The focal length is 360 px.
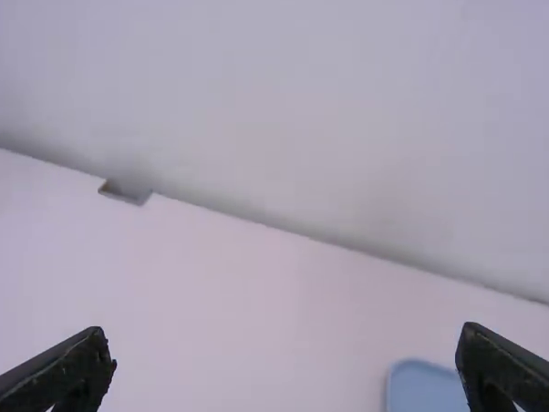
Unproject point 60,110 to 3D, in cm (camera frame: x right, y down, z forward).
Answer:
(-27.7, -12.4, 46.8)

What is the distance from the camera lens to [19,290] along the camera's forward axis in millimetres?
354

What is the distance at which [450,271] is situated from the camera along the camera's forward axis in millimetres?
473

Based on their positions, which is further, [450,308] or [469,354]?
[450,308]

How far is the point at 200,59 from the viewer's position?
0.379m

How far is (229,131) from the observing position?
0.425 meters

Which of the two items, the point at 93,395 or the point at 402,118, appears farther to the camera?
the point at 402,118

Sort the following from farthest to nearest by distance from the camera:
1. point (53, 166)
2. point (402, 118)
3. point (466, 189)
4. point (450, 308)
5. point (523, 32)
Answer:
point (53, 166) > point (450, 308) > point (466, 189) > point (402, 118) > point (523, 32)

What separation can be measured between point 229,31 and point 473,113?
0.251 m

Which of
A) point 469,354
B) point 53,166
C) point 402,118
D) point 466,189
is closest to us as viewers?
point 469,354

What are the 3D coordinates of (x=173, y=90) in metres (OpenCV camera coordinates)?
(-0.114, -0.131, 0.409)

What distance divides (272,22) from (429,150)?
0.206 metres

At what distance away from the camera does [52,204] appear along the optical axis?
0.445 meters

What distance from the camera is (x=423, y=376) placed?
0.349 m

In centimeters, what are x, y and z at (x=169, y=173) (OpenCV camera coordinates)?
(-14.3, -4.4, 48.8)

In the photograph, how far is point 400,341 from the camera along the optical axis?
0.382 meters

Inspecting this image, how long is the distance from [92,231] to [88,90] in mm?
172

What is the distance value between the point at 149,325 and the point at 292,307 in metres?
0.149

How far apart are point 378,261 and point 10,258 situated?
0.426m

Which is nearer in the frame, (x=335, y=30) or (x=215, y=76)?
(x=335, y=30)

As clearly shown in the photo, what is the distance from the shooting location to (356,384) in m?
0.339

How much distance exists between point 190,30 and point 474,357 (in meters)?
0.375

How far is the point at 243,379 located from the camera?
326 mm
